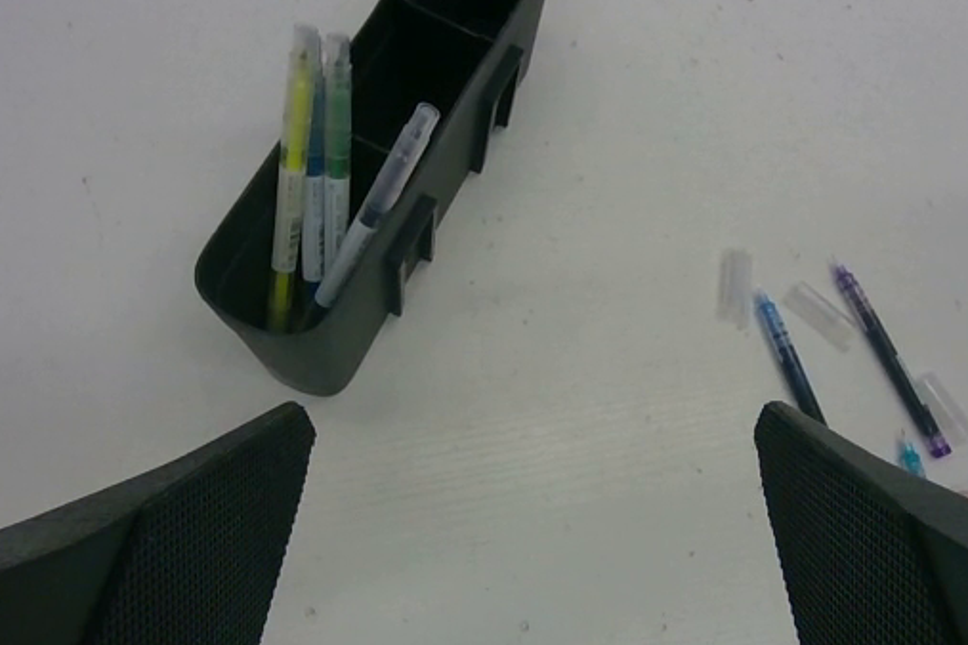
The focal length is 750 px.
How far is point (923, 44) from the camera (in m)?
0.495
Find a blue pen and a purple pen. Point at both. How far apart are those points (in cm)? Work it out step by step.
Blue pen: at (789, 361), depth ≈ 39.4 cm
Purple pen: at (844, 277), depth ≈ 42.0 cm
Offset in the image plane ≈ 6.1 cm
Depth offset = 42.0 - 39.4 = 2.6 cm
Total distance = √(offset in the image plane² + depth offset²) = √(6.1² + 2.6²) = 6.6 cm
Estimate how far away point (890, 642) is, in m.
0.093
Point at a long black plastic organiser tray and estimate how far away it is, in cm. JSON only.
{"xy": [449, 37], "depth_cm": 31.8}
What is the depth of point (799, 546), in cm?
12.2
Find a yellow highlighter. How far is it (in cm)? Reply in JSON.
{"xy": [306, 65], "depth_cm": 25.7}
